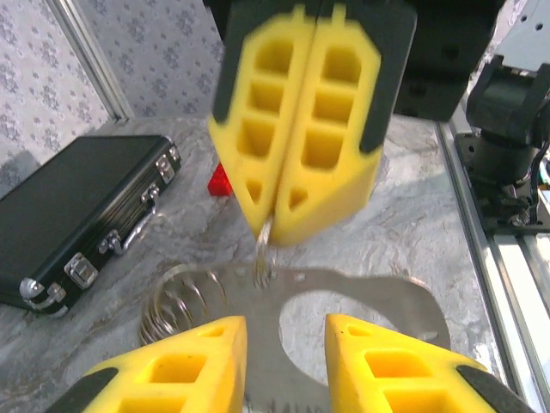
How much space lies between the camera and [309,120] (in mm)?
92

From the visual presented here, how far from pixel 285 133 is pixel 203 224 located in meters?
0.395

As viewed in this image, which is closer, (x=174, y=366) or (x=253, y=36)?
(x=174, y=366)

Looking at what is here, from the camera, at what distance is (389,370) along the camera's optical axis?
72 millimetres

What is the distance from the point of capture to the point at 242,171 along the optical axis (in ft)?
0.314

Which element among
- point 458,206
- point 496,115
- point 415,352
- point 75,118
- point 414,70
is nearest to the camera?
point 415,352

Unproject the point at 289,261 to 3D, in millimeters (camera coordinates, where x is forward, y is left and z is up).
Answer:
(400, -12, -65)

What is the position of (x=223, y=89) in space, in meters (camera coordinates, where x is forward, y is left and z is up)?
(0.098, 0.016, 0.034)

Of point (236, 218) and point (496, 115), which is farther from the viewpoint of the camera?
point (236, 218)

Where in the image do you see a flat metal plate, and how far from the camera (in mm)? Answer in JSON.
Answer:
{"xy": [361, 288], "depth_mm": 357}

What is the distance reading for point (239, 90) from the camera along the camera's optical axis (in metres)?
0.096

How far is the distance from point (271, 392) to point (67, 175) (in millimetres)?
426

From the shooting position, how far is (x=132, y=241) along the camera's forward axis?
0.468 meters

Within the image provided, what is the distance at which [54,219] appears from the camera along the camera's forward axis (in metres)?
0.422

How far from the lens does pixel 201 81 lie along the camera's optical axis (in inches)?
30.35

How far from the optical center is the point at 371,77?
3.48 inches

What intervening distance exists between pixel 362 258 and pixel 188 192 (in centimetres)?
29.1

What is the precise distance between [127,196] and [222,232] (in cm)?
13.9
